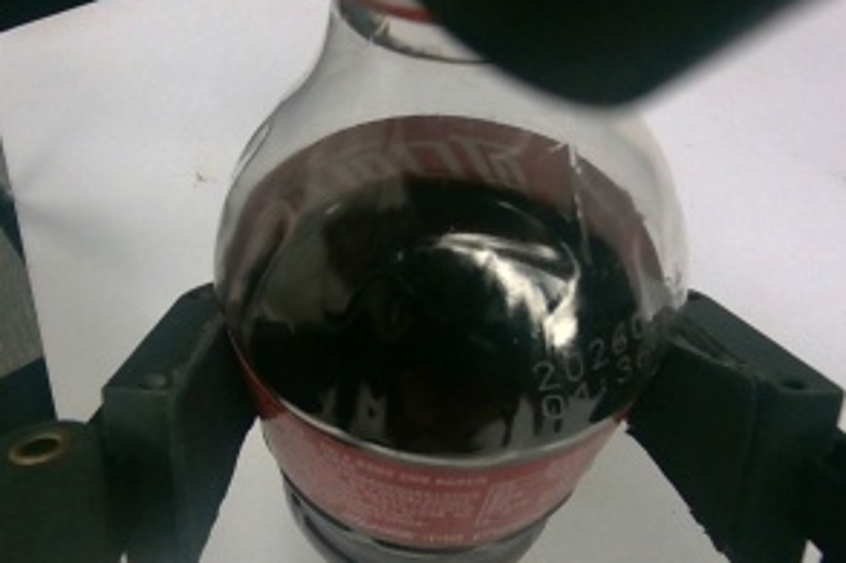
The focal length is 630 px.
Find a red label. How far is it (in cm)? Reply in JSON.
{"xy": [420, 506], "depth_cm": 8.0}
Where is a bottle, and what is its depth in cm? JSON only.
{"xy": [451, 290], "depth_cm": 6.8}
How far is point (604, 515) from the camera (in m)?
0.18
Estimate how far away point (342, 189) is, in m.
0.07
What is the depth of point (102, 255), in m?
0.26
